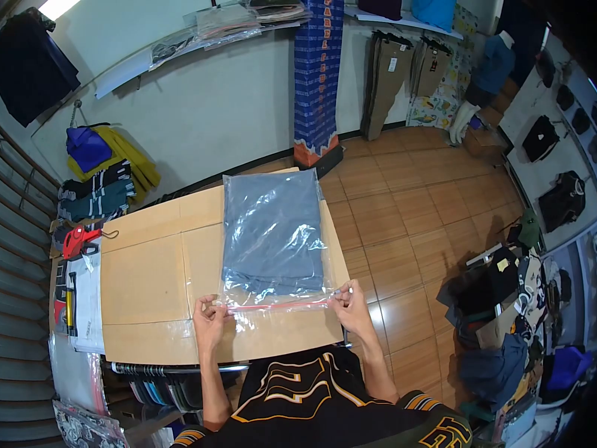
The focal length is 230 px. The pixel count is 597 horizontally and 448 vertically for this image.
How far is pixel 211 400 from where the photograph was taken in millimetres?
357

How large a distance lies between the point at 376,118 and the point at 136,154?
189.6cm

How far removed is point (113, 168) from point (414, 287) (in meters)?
2.044

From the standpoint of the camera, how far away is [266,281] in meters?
0.532

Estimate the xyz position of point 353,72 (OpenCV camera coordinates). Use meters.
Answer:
(0.468, -1.185, 1.480)

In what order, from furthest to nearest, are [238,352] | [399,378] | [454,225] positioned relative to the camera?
[454,225]
[399,378]
[238,352]

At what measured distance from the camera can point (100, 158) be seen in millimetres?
996

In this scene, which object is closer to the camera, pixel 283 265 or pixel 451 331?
pixel 283 265

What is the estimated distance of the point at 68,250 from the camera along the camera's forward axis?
21.27 inches

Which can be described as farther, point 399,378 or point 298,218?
point 399,378

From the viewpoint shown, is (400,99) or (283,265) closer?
(283,265)

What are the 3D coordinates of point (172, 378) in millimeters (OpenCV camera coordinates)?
(-462, 594, 627)

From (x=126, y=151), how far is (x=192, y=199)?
1027mm

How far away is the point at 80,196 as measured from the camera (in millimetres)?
756

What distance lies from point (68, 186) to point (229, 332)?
47.43 inches

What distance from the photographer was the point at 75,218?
70.0 centimetres

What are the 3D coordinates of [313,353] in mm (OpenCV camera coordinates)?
(44, 318, 501)

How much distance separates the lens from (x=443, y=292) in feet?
4.591

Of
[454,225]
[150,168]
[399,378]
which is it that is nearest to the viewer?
[399,378]

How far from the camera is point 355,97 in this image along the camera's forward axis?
1678 millimetres

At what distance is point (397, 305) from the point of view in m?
1.430

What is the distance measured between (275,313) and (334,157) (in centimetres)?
152.7

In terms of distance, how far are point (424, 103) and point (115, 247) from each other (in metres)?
2.607
